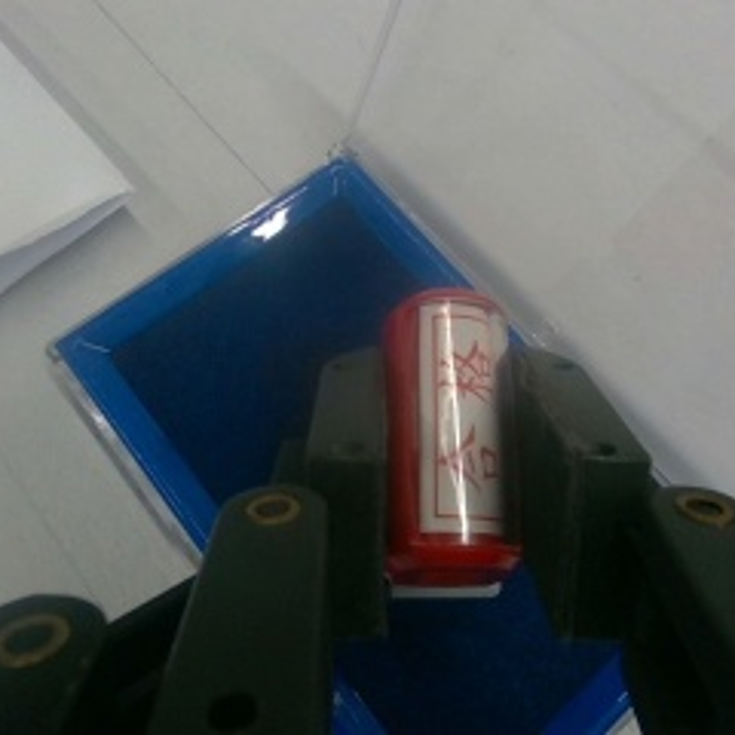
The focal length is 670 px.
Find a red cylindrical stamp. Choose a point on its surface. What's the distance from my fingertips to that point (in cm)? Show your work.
Where the fingertips would meet: pixel (440, 405), depth ≈ 11.2 cm
Red cylindrical stamp: pixel (454, 549), depth ≈ 8.5 cm
Ahead = object depth - fingertip depth = 8.5 - 11.2 = -2.7 cm
Right of the fingertips ≈ 0.0 cm
Down from the fingertips ≈ 1.7 cm
Total distance = √(ahead² + right² + down²) = √((-2.7)² + 0.0² + 1.7²) = 3.2 cm
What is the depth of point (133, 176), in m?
0.180
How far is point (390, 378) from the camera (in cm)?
9.7
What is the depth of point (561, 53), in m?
0.203
